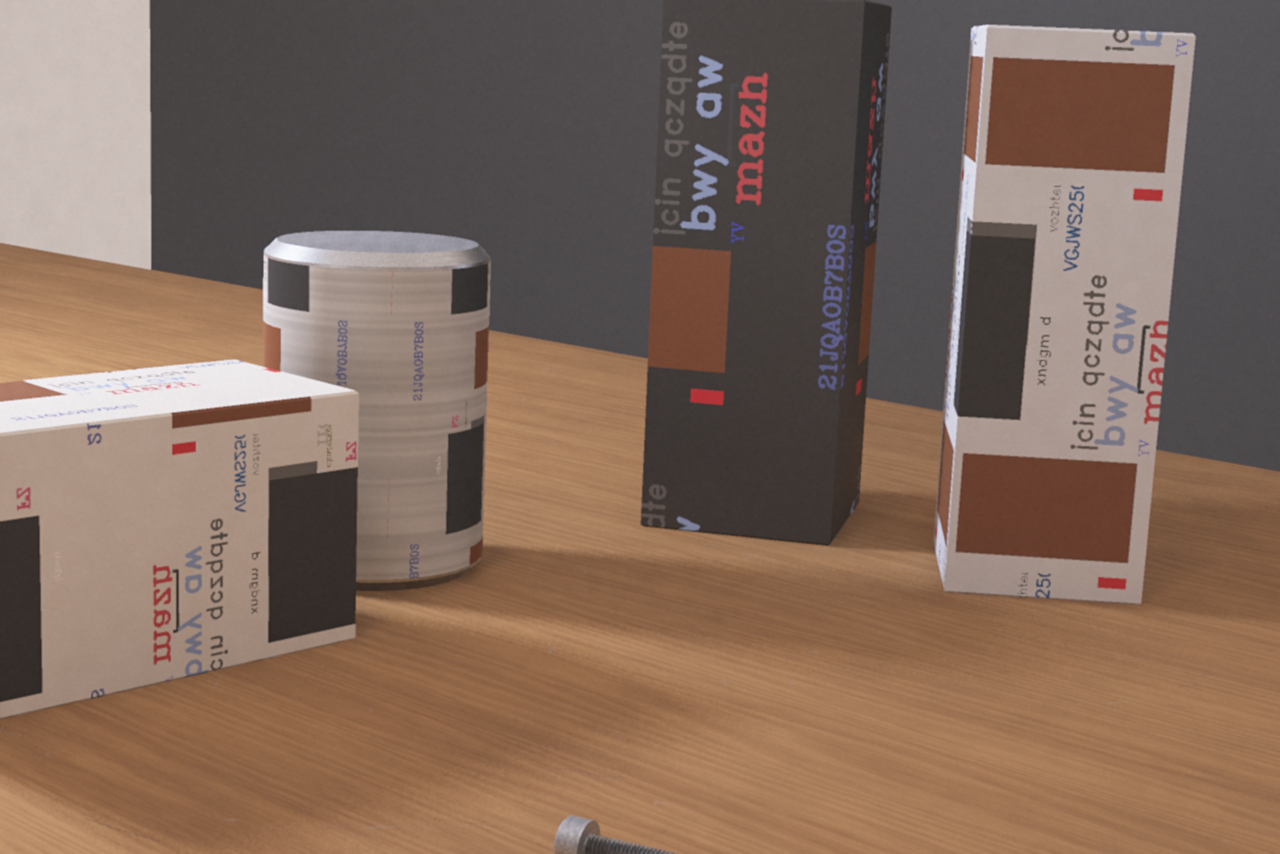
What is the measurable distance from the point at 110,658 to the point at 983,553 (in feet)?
0.953

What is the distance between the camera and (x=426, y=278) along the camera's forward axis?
2.026ft

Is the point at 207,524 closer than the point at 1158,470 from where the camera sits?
Yes

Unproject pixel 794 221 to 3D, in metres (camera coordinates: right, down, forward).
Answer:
(0.055, -0.073, 0.700)

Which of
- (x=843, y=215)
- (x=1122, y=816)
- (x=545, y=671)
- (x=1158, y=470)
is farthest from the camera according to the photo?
(x=1158, y=470)

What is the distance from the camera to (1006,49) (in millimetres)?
627

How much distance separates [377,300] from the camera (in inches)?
24.16

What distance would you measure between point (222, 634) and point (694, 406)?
0.229 m

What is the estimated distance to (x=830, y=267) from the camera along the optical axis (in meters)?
0.699

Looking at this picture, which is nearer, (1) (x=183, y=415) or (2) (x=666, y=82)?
(1) (x=183, y=415)

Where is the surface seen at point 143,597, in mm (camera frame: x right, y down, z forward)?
(-134, 46, 530)

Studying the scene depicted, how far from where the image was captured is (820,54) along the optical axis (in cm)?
68.7

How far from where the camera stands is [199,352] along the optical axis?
107.5 centimetres

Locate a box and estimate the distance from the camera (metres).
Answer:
(1060, 310), 0.642 metres

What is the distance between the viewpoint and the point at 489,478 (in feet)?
2.635

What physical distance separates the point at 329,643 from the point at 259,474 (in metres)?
0.060

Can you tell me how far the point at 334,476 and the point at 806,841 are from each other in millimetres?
191

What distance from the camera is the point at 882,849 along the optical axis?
0.449m
